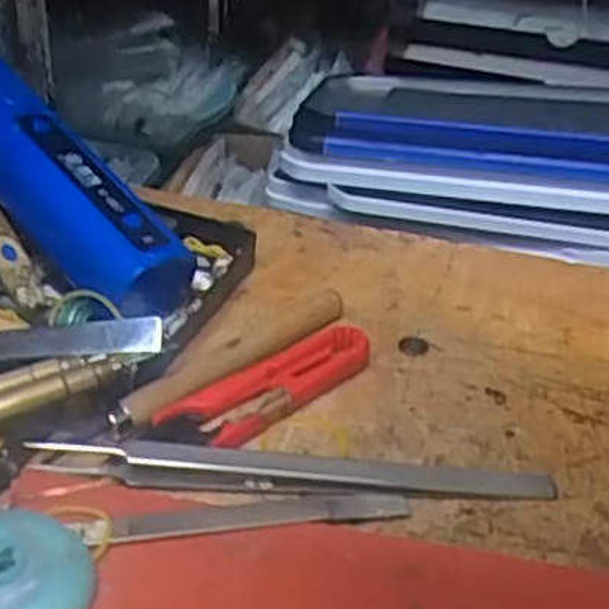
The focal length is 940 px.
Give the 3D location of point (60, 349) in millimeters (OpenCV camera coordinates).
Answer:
(-77, 14, 292)

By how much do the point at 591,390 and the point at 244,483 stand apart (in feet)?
0.43

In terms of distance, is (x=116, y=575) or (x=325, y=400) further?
(x=325, y=400)

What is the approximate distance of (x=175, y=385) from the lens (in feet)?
1.00

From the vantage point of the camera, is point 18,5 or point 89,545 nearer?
point 89,545

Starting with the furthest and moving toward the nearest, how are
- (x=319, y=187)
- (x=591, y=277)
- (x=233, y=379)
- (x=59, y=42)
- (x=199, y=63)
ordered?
(x=199, y=63), (x=59, y=42), (x=319, y=187), (x=591, y=277), (x=233, y=379)

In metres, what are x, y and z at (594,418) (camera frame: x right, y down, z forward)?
(0.097, 0.038, 0.319)

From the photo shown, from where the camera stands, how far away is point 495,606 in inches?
9.74

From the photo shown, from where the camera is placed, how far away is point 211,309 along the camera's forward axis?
349mm

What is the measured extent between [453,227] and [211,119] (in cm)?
30.3

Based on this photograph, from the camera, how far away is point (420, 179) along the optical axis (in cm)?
42.1

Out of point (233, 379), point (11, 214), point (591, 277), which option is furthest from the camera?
point (591, 277)

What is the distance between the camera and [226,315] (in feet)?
1.15

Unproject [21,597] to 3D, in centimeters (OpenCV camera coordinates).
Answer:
(-6.9, 7.2, 22.6)

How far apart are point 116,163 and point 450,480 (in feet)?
1.46

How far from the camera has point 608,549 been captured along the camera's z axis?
27.3cm

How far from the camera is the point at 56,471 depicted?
0.903ft

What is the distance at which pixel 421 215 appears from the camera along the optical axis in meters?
0.42

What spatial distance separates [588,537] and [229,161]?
1.365 ft

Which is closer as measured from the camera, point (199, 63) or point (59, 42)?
point (59, 42)

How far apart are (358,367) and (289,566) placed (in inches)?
3.57

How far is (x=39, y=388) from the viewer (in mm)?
277

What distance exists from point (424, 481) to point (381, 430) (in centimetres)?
2.9
